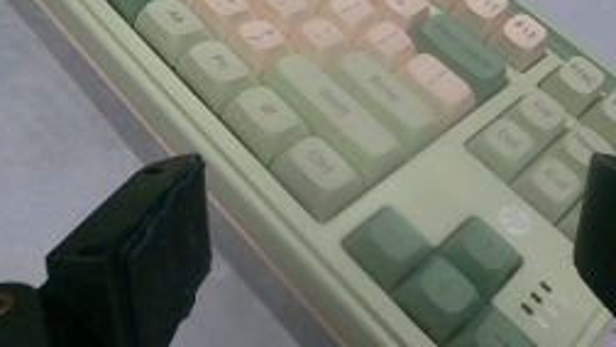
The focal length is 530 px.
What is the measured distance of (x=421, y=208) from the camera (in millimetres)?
155

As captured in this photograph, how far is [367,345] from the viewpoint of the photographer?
137mm

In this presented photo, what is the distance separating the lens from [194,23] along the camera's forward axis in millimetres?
175

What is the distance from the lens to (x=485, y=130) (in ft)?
0.561

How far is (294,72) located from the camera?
0.168m

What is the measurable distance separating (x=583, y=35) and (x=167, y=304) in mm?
271

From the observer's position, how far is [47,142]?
0.172 m

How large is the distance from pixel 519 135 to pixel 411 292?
0.068 metres

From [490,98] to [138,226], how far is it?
14.5 centimetres

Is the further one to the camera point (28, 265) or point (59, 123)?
point (59, 123)

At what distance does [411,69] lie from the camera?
0.586ft

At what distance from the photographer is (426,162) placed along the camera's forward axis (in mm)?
165

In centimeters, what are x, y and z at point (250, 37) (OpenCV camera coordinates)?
(-1.8, -4.4, 17.4)

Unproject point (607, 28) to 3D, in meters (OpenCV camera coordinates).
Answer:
(0.167, -0.081, 0.283)

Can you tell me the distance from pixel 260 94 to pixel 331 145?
26 millimetres

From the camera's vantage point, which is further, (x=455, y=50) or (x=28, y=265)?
(x=455, y=50)

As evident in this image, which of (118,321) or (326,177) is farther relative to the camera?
(326,177)
